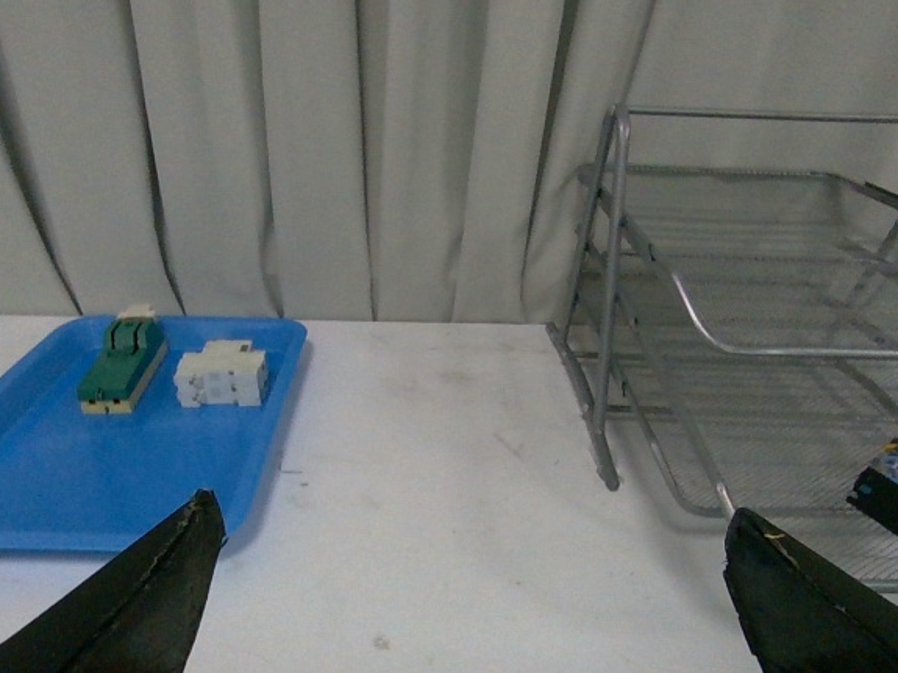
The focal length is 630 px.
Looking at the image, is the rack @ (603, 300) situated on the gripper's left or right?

Right

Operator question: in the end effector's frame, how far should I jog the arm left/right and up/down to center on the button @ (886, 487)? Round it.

Right 26 centimetres, down 16 centimetres

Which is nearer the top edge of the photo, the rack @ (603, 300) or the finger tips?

The rack @ (603, 300)

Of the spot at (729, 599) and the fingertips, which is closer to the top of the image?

The fingertips

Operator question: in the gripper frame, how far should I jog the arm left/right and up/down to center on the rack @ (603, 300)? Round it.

Right 15 centimetres, down 14 centimetres

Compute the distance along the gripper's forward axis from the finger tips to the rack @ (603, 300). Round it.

39 centimetres

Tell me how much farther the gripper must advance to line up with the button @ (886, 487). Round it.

19 centimetres

